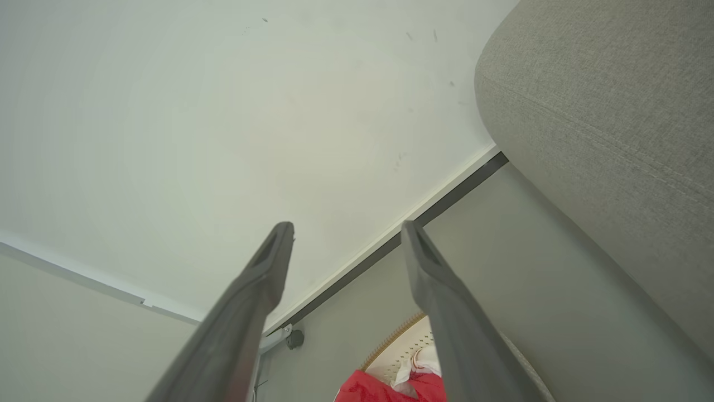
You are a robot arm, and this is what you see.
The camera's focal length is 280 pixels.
The clothing near [385, 388] has a depth from the camera of 48.6 cm.
Seen from the camera, the point at [536, 137] lies at a depth of 28.6 cm.
The direct distance between the point at [119, 325] and the clothing near [385, 388] works out to 81.9 cm.
The Euclidean distance from the point at [623, 302] to the point at [316, 87] measures 61.9 cm.
Behind the point at [252, 316], at a greater camera distance, sits the point at [220, 171], by 56.9 cm.
The estimated distance from the point at [220, 171] to the point at [252, 316] is 65.7 cm.
